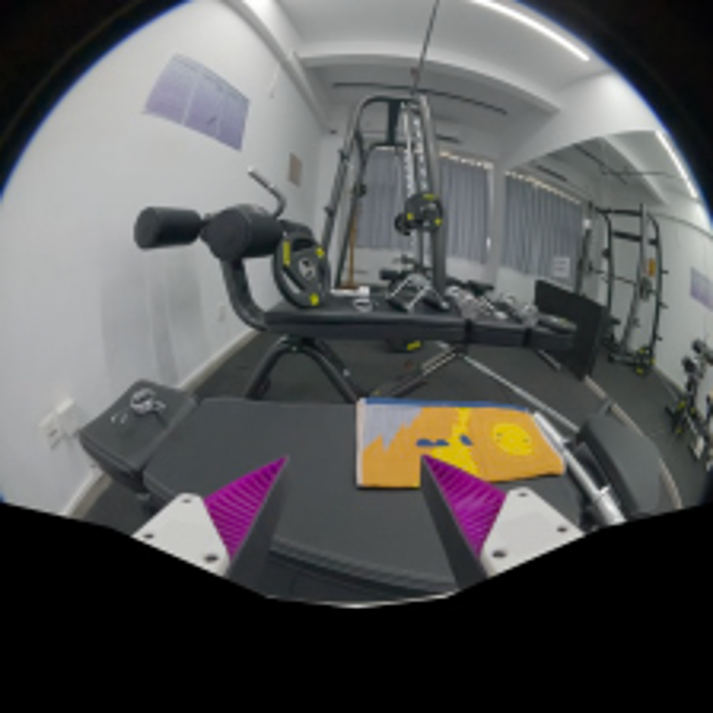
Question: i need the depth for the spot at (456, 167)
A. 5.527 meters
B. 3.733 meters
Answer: B

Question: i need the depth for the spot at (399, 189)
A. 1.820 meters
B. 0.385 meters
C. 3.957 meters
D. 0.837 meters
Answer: C

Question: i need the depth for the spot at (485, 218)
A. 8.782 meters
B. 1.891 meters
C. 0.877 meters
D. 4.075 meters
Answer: D

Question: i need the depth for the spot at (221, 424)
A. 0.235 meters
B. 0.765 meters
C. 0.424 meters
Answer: C

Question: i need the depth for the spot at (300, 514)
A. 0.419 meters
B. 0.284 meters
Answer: B

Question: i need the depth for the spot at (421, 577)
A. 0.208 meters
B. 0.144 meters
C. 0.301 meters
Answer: A

